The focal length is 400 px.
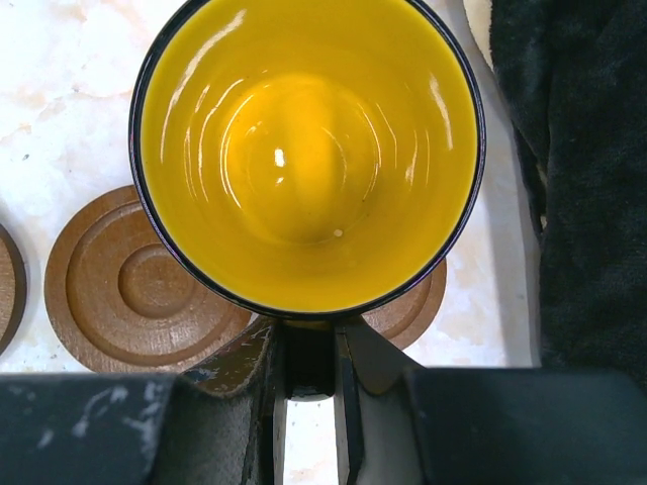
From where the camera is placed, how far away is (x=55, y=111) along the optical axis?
0.219 m

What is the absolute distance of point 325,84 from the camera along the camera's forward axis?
5.01 inches

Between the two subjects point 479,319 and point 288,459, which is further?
point 479,319

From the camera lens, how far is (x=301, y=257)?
12.5 cm

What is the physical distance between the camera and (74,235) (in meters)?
0.206

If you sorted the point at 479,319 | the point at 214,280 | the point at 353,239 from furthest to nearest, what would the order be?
the point at 479,319
the point at 353,239
the point at 214,280

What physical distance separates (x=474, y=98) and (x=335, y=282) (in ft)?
0.202

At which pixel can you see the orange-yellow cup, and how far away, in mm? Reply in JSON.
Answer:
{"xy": [308, 153], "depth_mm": 132}

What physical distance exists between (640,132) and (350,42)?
0.489 feet

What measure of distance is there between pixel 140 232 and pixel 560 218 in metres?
0.234

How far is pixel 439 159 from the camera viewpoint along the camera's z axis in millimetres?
113

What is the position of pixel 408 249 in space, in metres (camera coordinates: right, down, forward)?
(0.024, 0.001, 0.111)

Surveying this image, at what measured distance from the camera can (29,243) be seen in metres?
0.210

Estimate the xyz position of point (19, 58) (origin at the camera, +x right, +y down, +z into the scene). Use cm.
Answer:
(-16.9, -10.4, 21.8)

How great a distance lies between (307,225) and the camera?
0.133 metres

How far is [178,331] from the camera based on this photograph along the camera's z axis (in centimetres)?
21.4

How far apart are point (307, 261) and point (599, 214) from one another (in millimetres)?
165
